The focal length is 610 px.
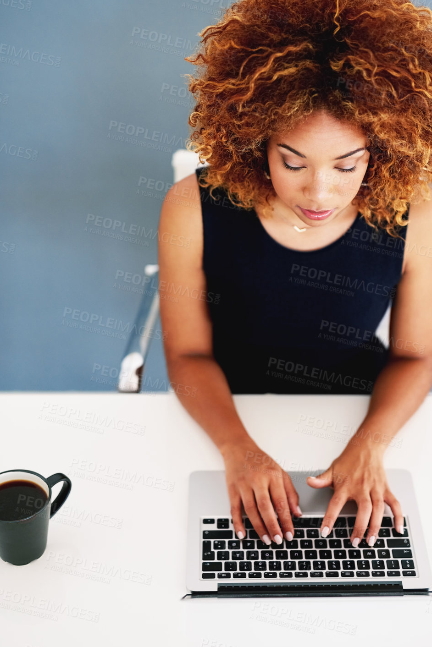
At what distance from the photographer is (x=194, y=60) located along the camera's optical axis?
1.14m

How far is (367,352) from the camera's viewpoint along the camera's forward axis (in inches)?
56.4

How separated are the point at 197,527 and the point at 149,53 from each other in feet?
6.31

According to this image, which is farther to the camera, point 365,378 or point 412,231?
point 365,378

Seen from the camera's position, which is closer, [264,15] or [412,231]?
[264,15]

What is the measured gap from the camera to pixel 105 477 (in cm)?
106

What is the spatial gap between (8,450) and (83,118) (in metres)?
1.63

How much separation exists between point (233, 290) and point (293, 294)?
132 millimetres

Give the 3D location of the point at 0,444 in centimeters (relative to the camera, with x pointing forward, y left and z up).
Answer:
(110, 39, -22)

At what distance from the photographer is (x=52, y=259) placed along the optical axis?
240 centimetres

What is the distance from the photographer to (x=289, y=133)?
997 millimetres

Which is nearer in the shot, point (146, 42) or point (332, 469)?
point (332, 469)

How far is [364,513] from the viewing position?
0.95m

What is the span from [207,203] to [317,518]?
0.66 m

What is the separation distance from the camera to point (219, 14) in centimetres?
226

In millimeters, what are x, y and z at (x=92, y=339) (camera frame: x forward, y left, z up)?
(2375, 480, -62)

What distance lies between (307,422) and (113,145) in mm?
1625

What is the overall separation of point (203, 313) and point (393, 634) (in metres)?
0.71

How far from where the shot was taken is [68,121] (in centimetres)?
236

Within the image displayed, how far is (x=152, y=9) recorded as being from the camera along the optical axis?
7.43 feet

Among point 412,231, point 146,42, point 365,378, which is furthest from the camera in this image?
point 146,42

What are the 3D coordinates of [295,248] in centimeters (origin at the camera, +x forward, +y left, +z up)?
(127, -17, 16)

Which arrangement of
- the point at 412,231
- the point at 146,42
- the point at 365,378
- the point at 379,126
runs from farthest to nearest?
the point at 146,42
the point at 365,378
the point at 412,231
the point at 379,126
